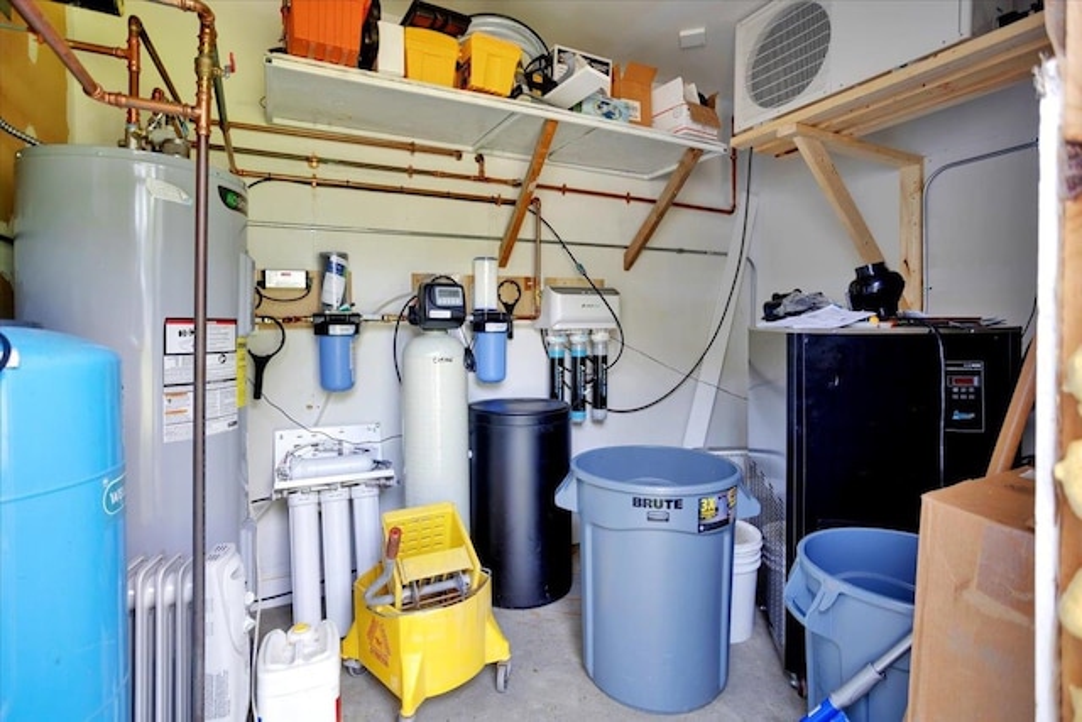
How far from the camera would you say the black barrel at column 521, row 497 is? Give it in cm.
283.6cm

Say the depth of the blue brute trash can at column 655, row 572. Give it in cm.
211.2cm

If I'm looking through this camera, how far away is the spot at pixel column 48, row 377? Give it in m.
1.327m

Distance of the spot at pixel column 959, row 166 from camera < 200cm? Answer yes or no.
No

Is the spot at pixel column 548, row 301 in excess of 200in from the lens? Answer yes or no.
No

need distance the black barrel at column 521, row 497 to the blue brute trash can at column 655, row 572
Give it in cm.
85.9cm

